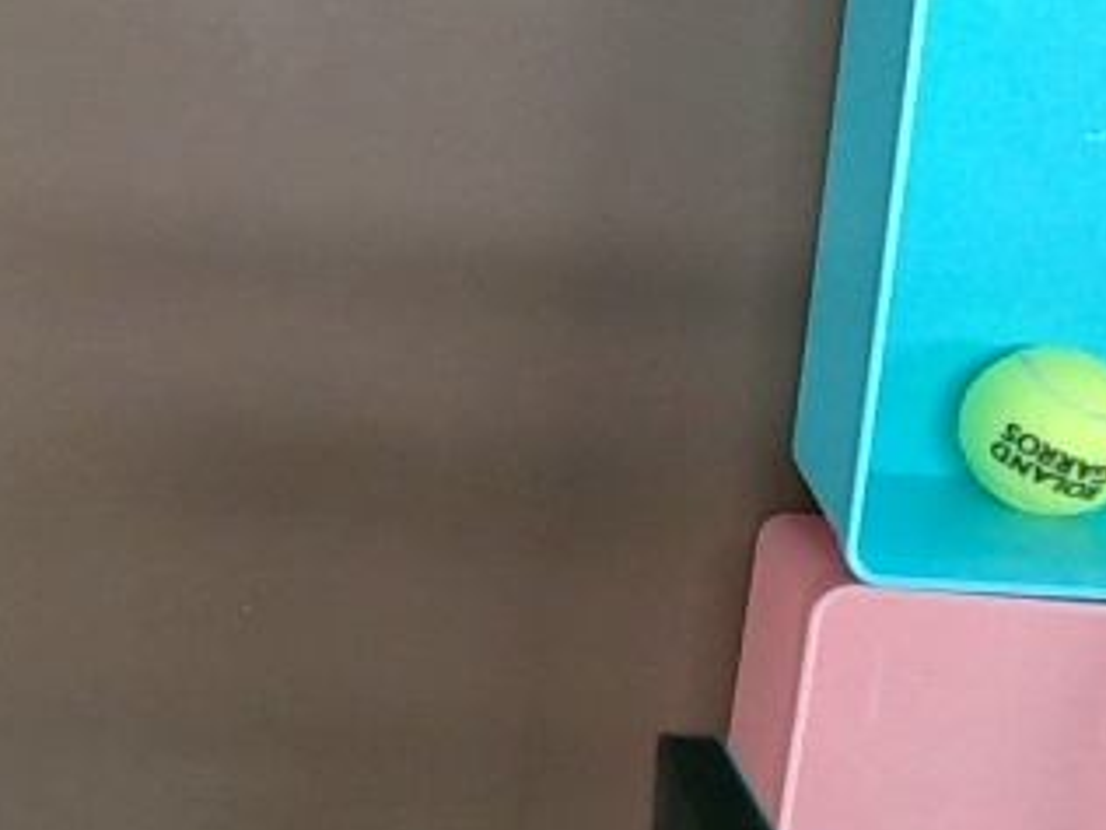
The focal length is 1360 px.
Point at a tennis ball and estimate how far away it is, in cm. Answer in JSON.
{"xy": [1055, 418], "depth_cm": 53.8}
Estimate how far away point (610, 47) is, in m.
0.558
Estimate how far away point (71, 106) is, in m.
0.565
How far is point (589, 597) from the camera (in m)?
0.603
